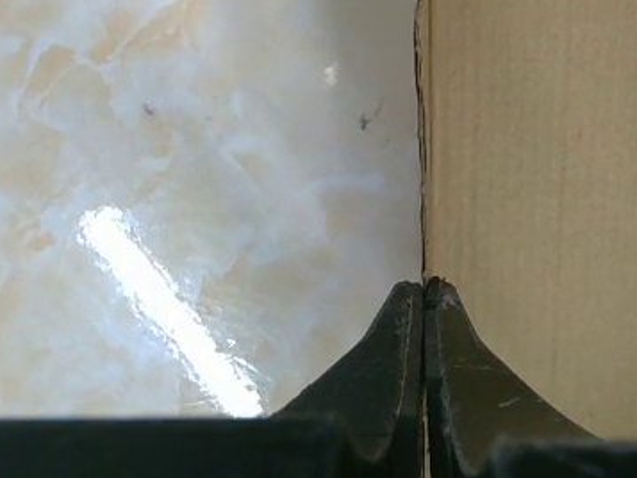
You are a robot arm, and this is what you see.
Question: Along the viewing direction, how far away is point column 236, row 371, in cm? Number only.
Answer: 20.0

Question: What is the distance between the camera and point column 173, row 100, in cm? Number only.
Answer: 18.1

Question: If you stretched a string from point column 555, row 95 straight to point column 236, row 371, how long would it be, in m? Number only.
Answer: 0.114

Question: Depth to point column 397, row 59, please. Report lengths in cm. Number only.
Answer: 17.3

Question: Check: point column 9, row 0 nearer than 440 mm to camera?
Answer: yep

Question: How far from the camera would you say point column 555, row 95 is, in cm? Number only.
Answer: 17.1

